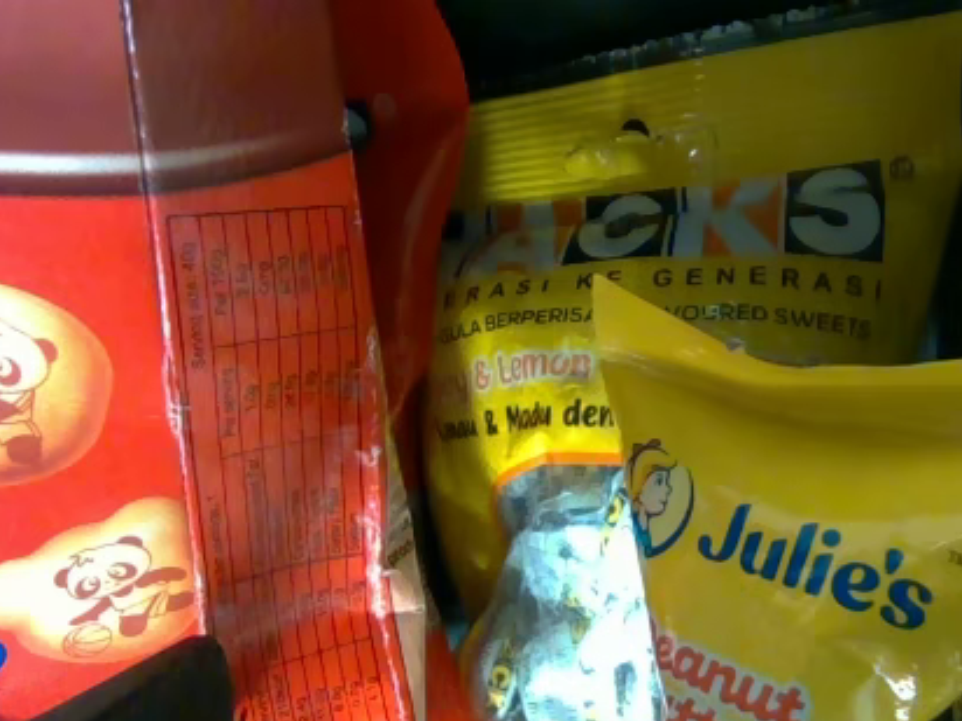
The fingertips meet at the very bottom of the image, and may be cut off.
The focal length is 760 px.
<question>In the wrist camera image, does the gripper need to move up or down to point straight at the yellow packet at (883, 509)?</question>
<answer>Head up to aim at the yellow packet at (883, 509).</answer>
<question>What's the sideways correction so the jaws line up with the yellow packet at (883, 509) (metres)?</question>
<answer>0.028 m to the right to line up with the yellow packet at (883, 509).</answer>
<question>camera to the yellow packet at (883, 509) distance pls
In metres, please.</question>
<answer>The yellow packet at (883, 509) sits about 0.069 m away.</answer>
